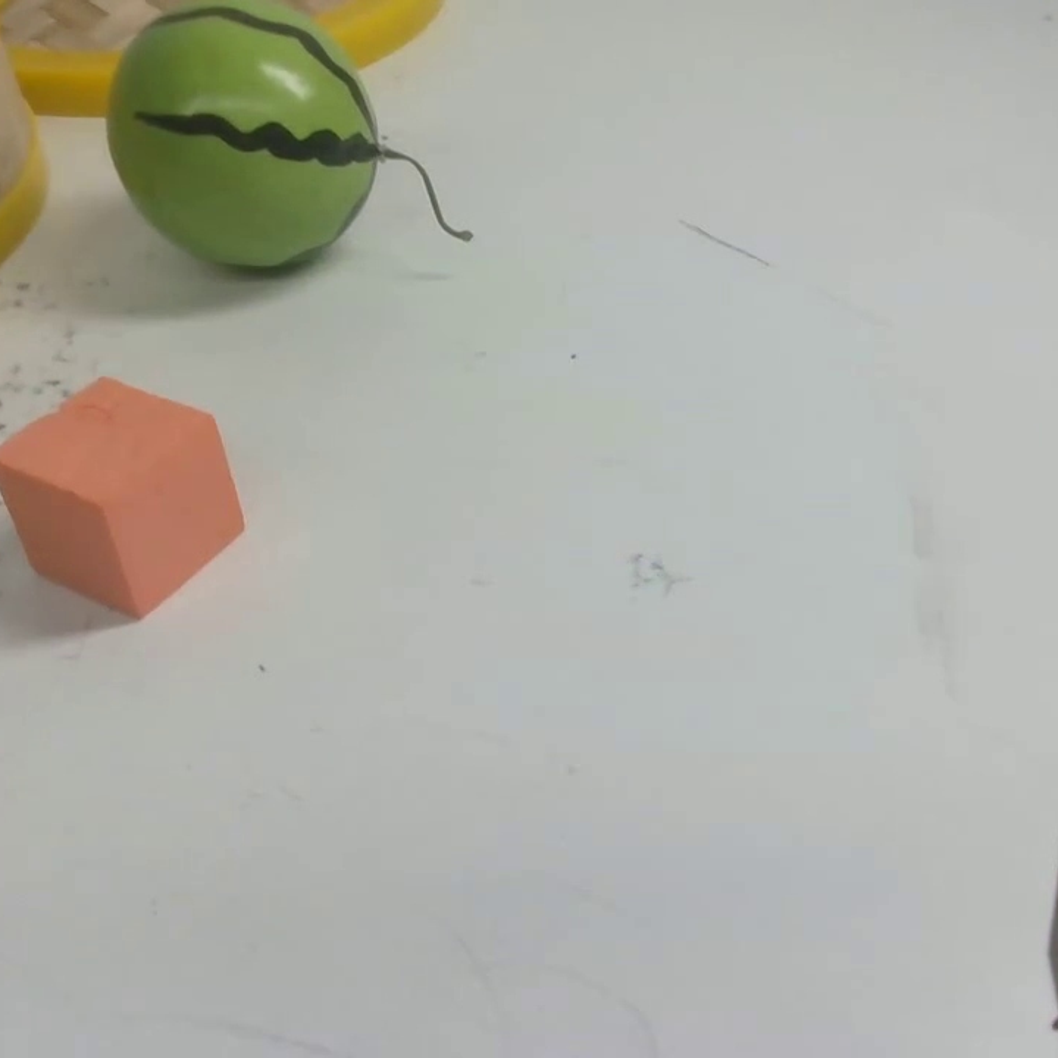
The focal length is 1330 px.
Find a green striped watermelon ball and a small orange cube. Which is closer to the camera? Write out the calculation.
Green striped watermelon ball: at (240, 140), depth ~ 36.3 cm
Small orange cube: at (119, 492), depth ~ 28.5 cm
Depths: 28.5 < 36.3
Closer to the camera: small orange cube
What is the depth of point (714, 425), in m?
0.353
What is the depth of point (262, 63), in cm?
36.4
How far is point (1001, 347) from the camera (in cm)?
37.5
